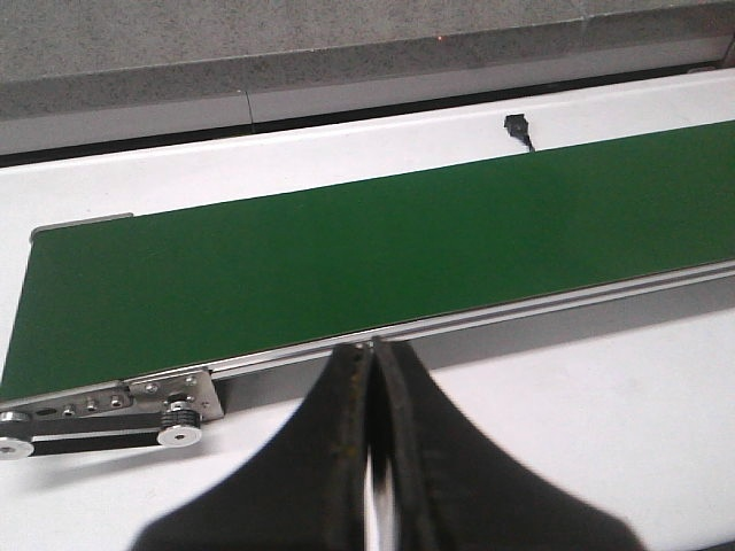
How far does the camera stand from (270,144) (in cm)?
62.4

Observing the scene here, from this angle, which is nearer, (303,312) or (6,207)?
(303,312)

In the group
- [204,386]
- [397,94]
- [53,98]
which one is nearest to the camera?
[204,386]

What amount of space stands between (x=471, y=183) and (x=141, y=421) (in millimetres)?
304

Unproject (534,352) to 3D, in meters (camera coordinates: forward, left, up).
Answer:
(0.443, -0.130, -0.081)

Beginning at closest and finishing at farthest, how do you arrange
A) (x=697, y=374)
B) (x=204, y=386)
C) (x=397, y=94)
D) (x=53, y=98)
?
(x=204, y=386) < (x=697, y=374) < (x=53, y=98) < (x=397, y=94)

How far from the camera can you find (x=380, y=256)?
421 mm

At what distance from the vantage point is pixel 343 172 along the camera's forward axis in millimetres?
590

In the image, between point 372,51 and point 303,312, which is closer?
point 303,312

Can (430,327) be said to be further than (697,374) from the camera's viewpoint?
No

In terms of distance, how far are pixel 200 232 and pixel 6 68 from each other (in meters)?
0.30

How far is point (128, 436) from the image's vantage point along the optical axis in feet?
1.20

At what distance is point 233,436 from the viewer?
0.40 metres

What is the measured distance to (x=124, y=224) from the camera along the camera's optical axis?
0.45 metres

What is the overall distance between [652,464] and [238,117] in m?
0.51

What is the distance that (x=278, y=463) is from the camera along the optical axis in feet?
0.24

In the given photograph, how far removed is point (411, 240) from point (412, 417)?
1.148 feet

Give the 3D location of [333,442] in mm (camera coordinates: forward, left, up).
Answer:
(76, 5, -26)

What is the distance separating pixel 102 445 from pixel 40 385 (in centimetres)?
5.4

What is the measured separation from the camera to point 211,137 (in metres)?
0.64

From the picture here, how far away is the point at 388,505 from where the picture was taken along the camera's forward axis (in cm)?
8.6

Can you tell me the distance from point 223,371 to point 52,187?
0.34 m

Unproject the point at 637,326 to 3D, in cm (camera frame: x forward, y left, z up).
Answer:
(45.7, -21.7, -6.2)
